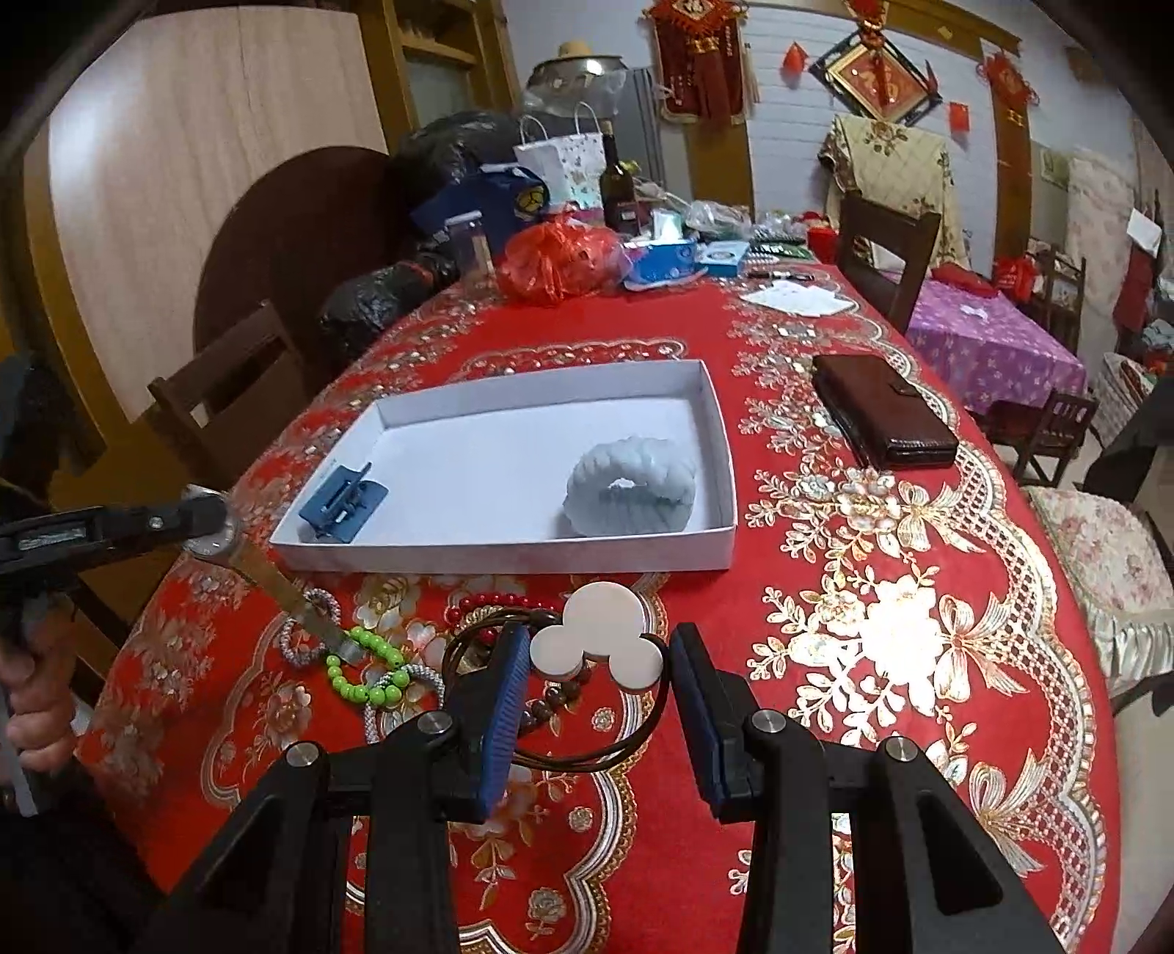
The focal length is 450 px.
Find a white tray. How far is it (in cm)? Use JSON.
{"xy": [475, 461], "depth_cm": 36.6}
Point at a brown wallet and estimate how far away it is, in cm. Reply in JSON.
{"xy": [882, 415], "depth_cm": 30.1}
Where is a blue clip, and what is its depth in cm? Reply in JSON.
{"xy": [344, 501], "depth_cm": 32.4}
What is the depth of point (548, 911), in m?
0.14
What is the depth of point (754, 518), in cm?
27.4
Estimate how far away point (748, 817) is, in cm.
6.4
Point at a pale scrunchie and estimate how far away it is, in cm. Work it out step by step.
Position in the image: (654, 498)
Opposite edges: (567, 488), (695, 483)
Size in pixels = √((695 − 567)² + (488 − 483)²) = 128 px
True size ≈ 7.2 cm
Depth = focal length × true size ÷ size in pixels = 450 × 7.2 ÷ 128 = 25.3 cm
